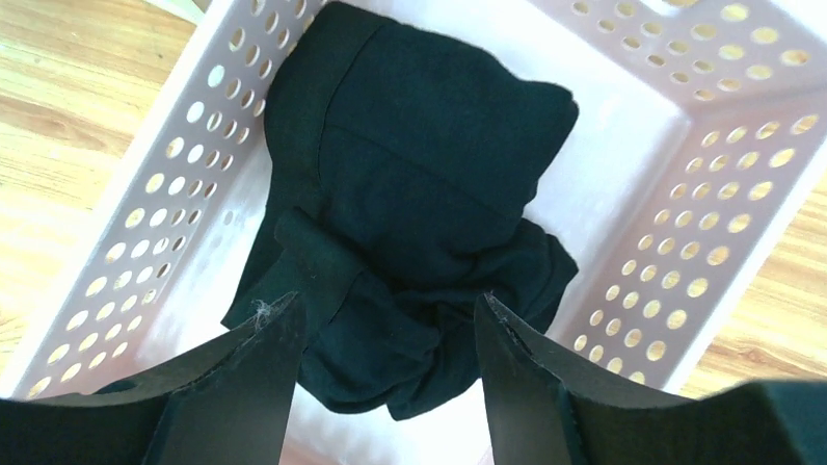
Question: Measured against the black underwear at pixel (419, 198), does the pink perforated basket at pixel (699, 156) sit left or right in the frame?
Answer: right

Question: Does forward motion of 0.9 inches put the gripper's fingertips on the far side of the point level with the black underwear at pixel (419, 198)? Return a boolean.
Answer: false

